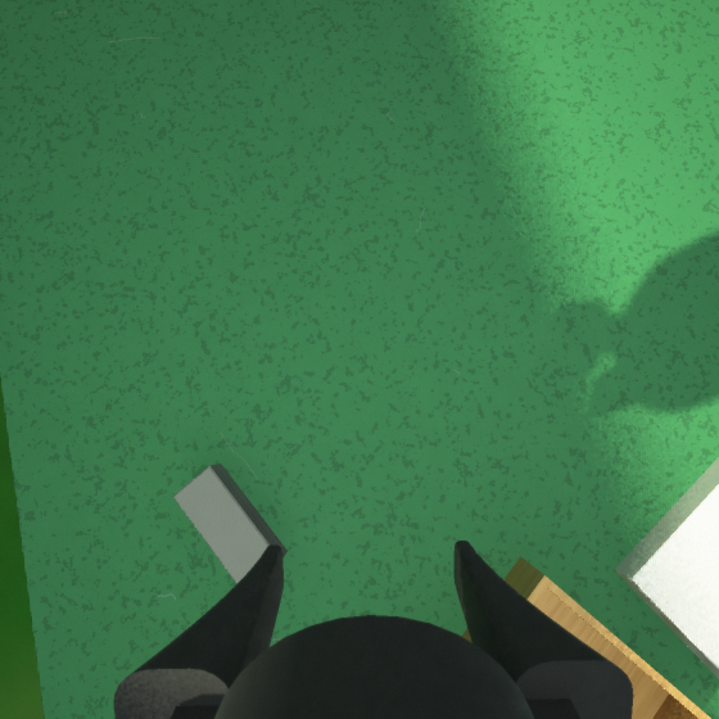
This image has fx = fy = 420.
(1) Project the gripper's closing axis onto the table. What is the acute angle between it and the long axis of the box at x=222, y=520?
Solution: 51 deg.
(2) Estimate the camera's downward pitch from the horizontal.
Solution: 80 deg.
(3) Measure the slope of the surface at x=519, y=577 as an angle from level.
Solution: 90 deg.
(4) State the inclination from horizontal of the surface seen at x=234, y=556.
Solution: 0 deg.
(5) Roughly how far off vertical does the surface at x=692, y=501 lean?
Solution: 1 deg.
